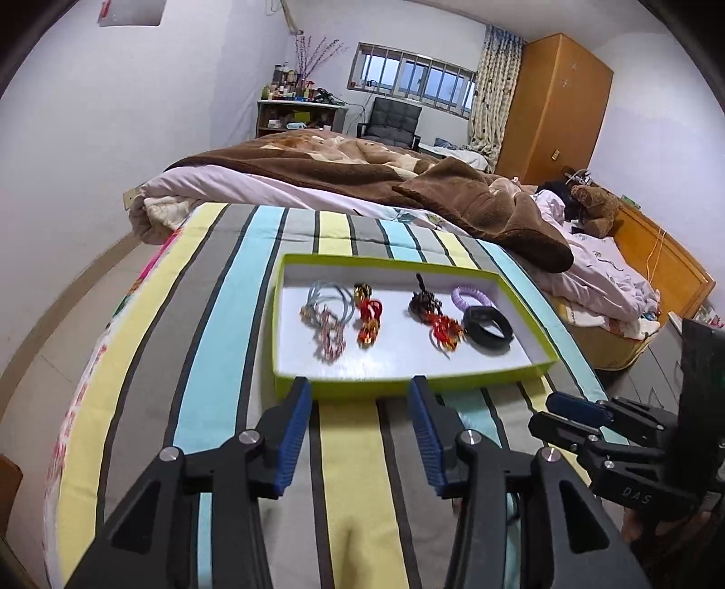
How far is the spot at pixel [569, 399] from me, looking through this camera in inches? Spell it out.
Six inches
How far does the spot at pixel [532, 180] lie from the point of view of this shot in inches? Spell it out.
Sixty-four inches
What's the camera's distance to the spot at pixel [299, 547] in inches? Spell it out.
Five inches
The spot at pixel [400, 315] — depth in inches? Spell it out.
Eleven inches
What depth would a depth sensor at the camera report for the spot at pixel [512, 142] in inches? Spell it out.
Seventy inches
camera-to-spot at pixel [325, 295] minus camera-to-spot at pixel [450, 481] in inches? Spell it out.
Nine inches
Taking depth into account, what's the distance between the spot at pixel [569, 399] and the spot at pixel [325, 295] in inches? Spell it out.
Ten inches
